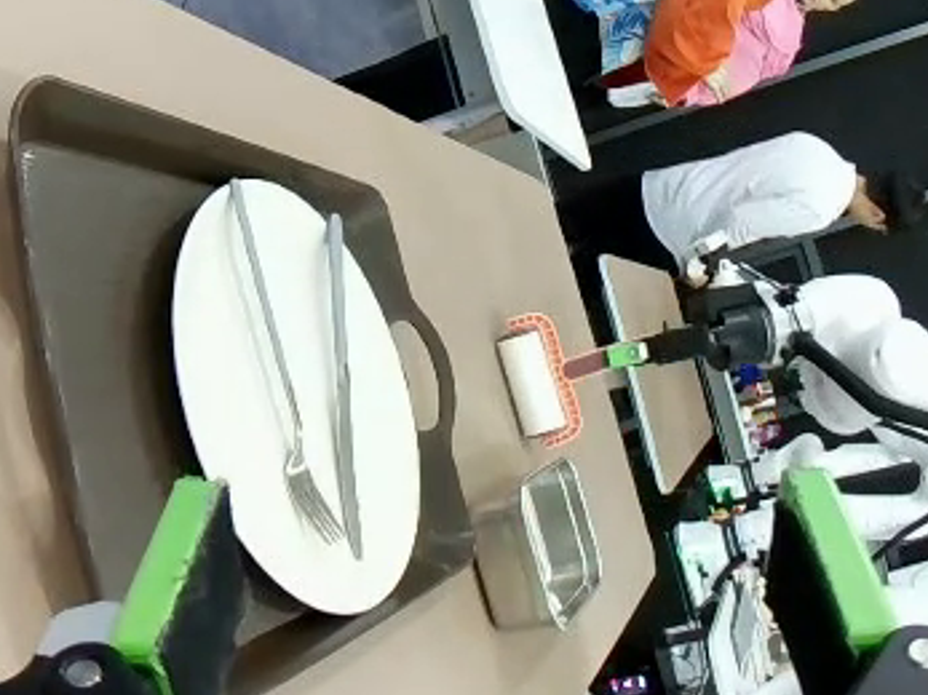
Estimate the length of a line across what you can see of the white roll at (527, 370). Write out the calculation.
Real size ≈ 10.4 cm
Edge pixels: (517, 335), (546, 433)
Size in pixels = √((546 - 517)² + (433 - 335)²) = 102 px
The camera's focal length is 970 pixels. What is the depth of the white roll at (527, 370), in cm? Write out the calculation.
Distance from the camera = focal length · real size / size in pixels = 970 · 10.4 / 102 = 98.9 cm
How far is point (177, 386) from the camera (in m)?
0.434
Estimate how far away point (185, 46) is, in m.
0.573
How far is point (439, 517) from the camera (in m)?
0.674
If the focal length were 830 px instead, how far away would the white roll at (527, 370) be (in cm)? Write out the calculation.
Distance from the camera = focal length · real size / size in pixels = 830 · 10.4 / 102 = 84.6 cm
